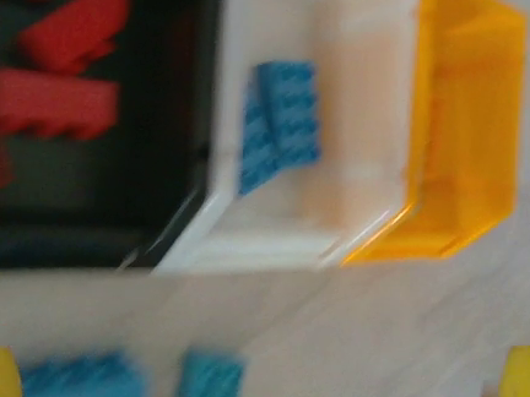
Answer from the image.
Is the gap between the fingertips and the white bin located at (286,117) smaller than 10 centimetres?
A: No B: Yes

A

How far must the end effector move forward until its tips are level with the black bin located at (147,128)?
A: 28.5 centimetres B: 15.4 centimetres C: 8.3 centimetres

B

